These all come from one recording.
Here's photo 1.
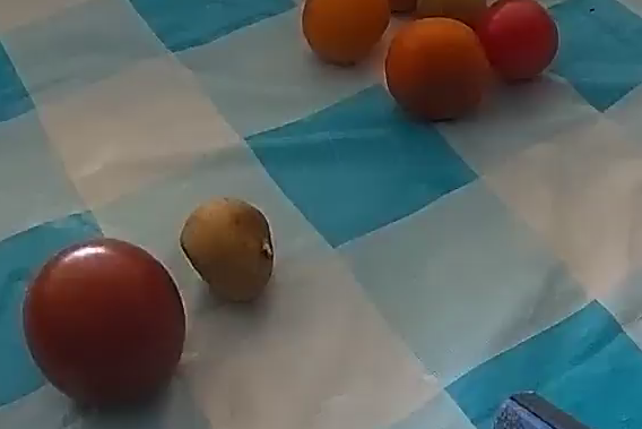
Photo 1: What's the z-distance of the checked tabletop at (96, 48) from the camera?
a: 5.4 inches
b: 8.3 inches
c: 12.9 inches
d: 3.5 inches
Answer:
c
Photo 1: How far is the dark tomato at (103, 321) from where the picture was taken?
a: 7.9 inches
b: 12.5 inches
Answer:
a
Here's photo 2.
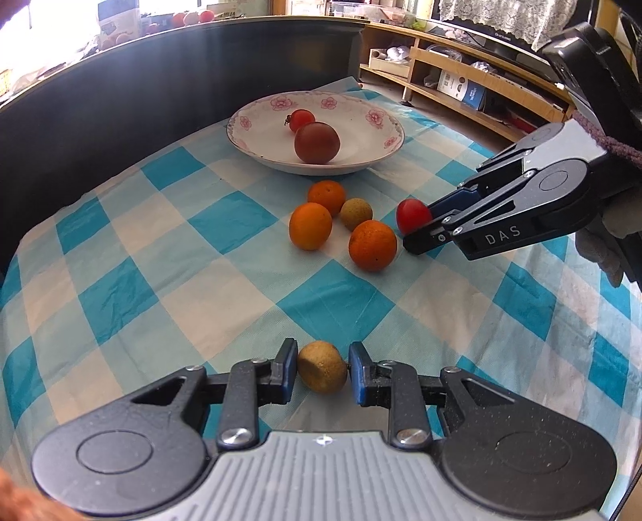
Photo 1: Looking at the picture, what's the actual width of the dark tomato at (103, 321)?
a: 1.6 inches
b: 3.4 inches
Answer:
a
